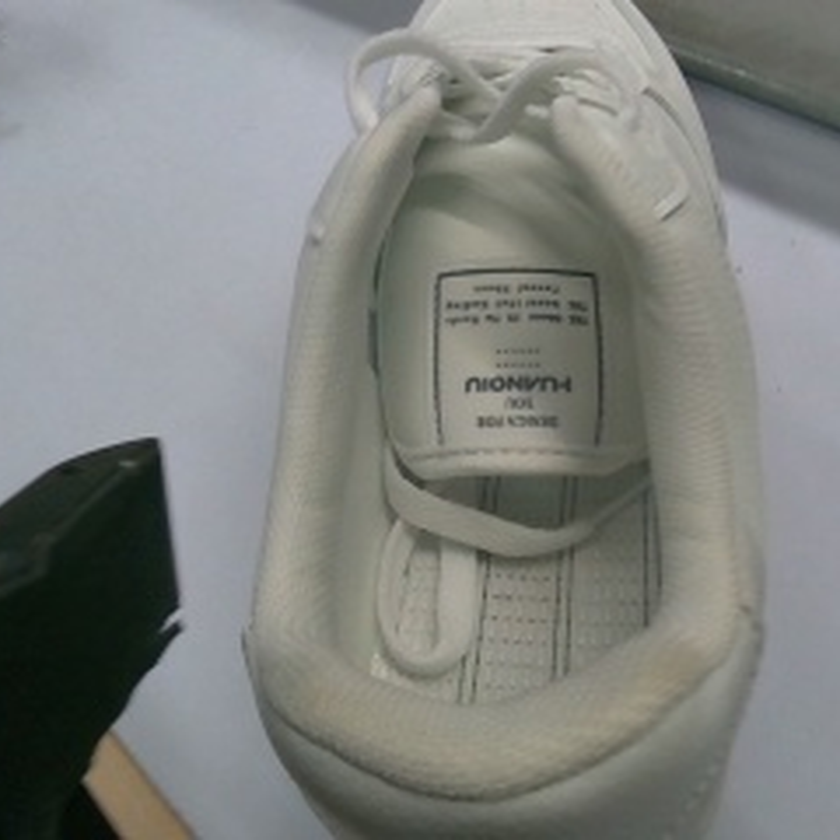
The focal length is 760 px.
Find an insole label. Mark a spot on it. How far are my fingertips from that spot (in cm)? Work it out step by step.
Where the fingertips would meet: pixel (527, 463), depth ≈ 11.2 cm
Insole label: pixel (516, 327), depth ≈ 15.8 cm
Forward = object depth - fingertip depth = 15.8 - 11.2 = 4.6 cm
Right of the fingertips ≈ 0.1 cm
Down from the fingertips ≈ -2.6 cm
Total distance = √(forward² + right² + down²) = √(4.6² + 0.1² + (-2.6)²) = 5.3 cm
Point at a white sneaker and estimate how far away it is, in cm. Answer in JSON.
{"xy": [533, 425], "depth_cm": 15.4}
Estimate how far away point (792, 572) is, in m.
0.190
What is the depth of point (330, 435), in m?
0.139
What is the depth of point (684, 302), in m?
0.122
